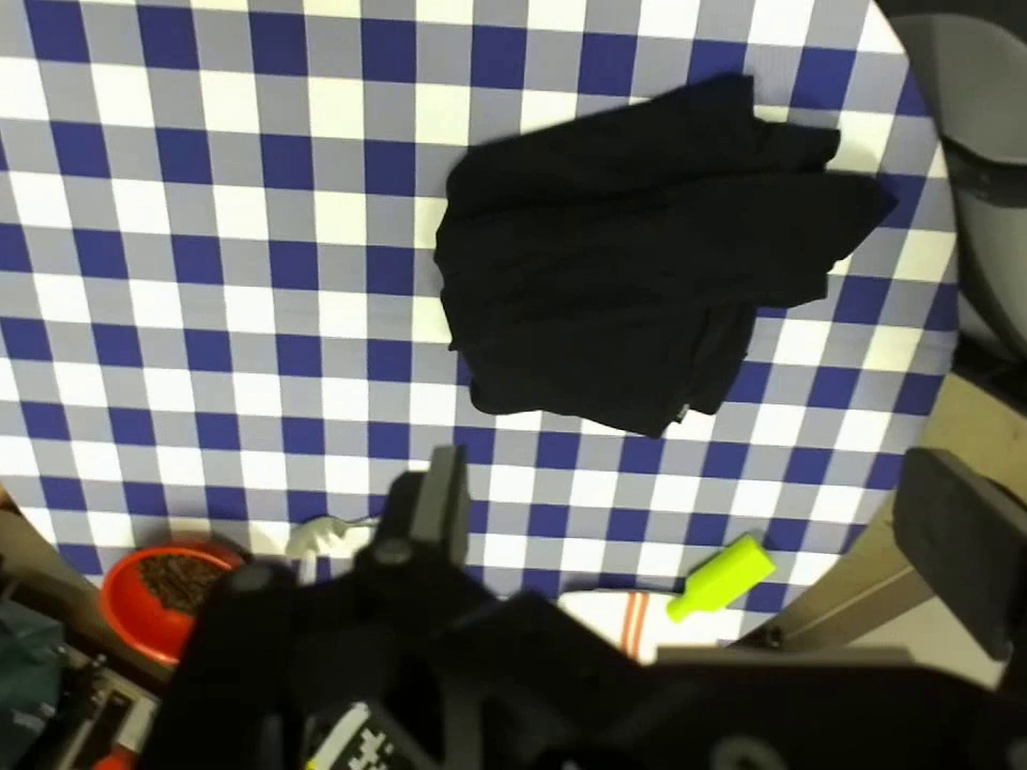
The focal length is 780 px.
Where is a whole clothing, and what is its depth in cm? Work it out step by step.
Position in the image: (626, 268)
Endpoints: (450, 326), (893, 194)
Size in the image = √((893 − 450)² + (326 − 194)²) = 462 px
Physical size ≈ 38.1 cm
Depth = focal length × physical size / size in the image = 780 × 38.1 / 462 = 64.3 cm
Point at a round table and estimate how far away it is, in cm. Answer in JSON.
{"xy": [199, 214], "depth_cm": 66.2}
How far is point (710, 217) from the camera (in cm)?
62.5
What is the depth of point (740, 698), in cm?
8.7
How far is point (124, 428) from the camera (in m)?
0.778
